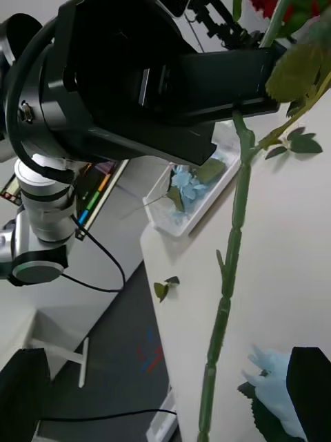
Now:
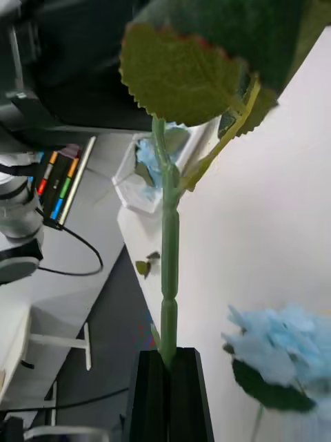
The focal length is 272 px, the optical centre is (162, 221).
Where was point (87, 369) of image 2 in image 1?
[80, 386]
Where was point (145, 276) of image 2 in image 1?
[160, 300]
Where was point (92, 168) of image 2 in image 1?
[123, 186]
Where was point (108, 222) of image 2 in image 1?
[127, 240]
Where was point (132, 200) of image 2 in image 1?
[159, 221]
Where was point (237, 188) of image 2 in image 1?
[270, 226]
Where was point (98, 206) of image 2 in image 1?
[121, 223]
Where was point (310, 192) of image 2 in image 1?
out of view
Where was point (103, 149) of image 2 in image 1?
[135, 169]
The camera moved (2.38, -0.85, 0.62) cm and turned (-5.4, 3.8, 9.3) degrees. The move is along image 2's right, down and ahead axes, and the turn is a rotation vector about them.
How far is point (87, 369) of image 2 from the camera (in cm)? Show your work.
In image 1: (80, 386)
Lens distortion: small
With the camera's turn undone = (80, 386) rotated by (5.4, -3.8, -9.3) degrees = (90, 367)
Parallax in x = 90 - 87 = 3 px, too small to triangulate
Depth by eye ≈ 288.6 cm
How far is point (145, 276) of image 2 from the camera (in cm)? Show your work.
In image 1: (160, 300)
Lens distortion: small
With the camera's turn undone = (160, 300) rotated by (5.4, -3.8, -9.3) degrees = (153, 274)
Parallax in x = 153 - 145 = 8 px, too small to triangulate
Depth by eye ≈ 80.9 cm
